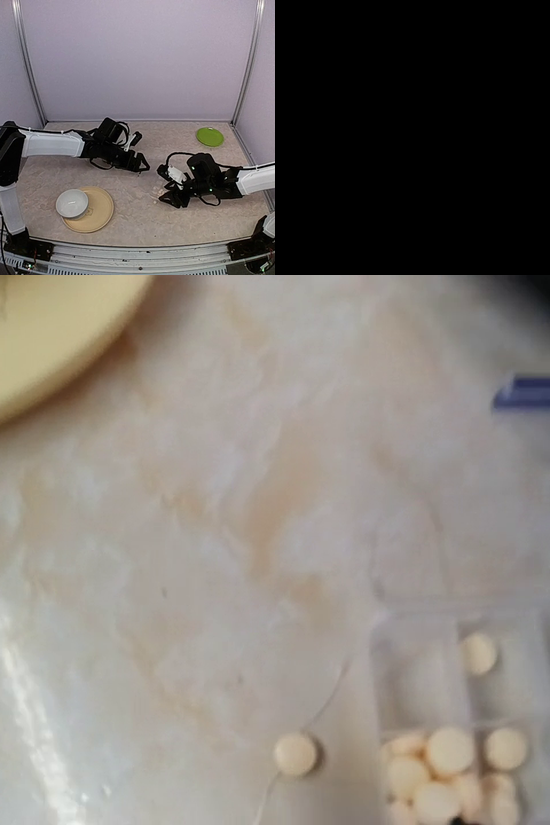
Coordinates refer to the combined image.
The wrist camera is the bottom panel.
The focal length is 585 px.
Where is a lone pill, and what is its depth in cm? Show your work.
Location: (479, 654)
Opposite edges: (476, 632), (484, 673)
Span in the image = sqrt((484 - 476)**2 + (673 - 632)**2) = 42 px
Actual span ~ 1.3 cm
Depth = focal length * actual span / span in the image = 585 * 1.3 / 42 = 18.1 cm
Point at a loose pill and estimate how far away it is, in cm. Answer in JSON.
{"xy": [295, 754], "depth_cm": 16.5}
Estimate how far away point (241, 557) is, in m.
0.195
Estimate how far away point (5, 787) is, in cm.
16.5
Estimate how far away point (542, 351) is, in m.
0.228
